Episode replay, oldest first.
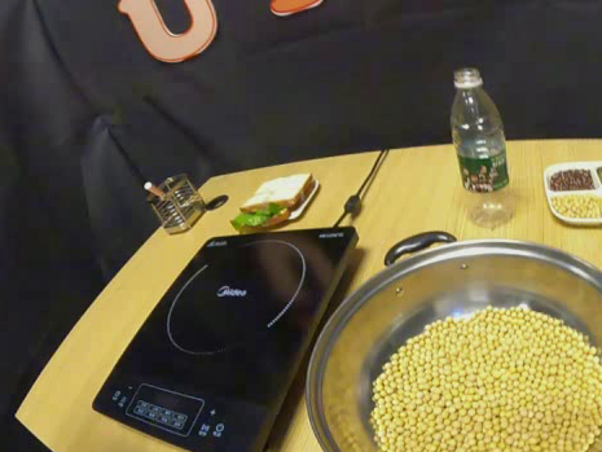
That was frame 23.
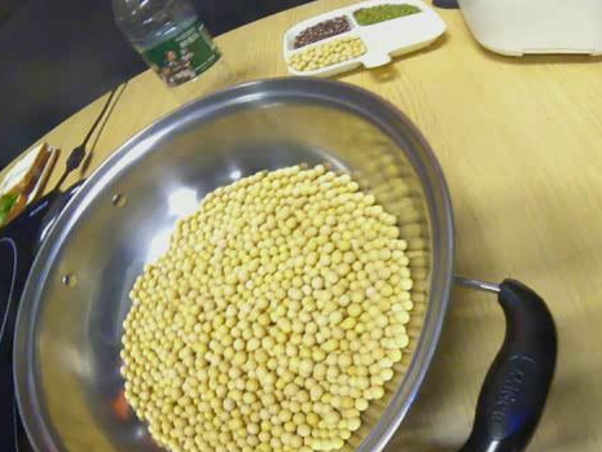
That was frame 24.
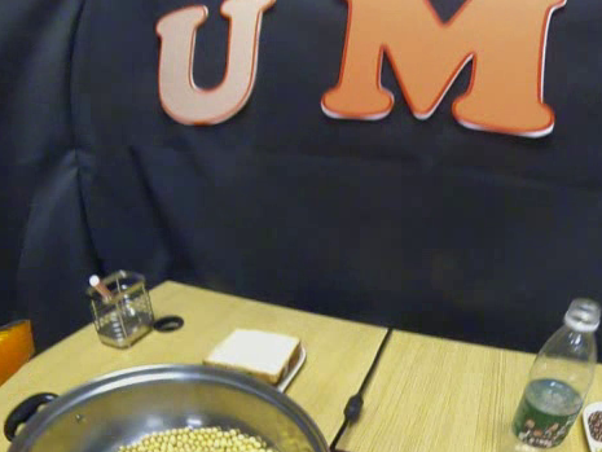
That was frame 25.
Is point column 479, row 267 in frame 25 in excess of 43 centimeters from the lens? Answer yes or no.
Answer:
Yes.
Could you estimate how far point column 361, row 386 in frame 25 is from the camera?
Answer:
47.1 centimeters.
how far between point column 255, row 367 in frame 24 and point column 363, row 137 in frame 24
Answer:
13.5 centimeters.
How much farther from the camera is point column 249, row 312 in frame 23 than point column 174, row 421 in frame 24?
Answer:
24.4 centimeters.
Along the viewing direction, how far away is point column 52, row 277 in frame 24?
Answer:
24.0 centimeters.
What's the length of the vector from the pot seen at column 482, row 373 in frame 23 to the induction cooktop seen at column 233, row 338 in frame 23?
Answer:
24.5 centimeters.
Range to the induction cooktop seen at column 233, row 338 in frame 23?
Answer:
40.6 centimeters.
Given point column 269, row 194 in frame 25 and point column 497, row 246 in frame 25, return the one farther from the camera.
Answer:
Point column 269, row 194 in frame 25.
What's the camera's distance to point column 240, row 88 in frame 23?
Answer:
89.7 centimeters.
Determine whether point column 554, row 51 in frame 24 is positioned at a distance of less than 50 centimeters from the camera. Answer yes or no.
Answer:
Yes.
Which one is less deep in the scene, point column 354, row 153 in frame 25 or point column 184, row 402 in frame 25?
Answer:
Point column 184, row 402 in frame 25.
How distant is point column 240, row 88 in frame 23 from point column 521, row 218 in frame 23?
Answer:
68.7 centimeters.
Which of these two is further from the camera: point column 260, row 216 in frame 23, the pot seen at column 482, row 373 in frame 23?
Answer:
Point column 260, row 216 in frame 23.
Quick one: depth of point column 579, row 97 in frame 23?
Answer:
62.0 centimeters.
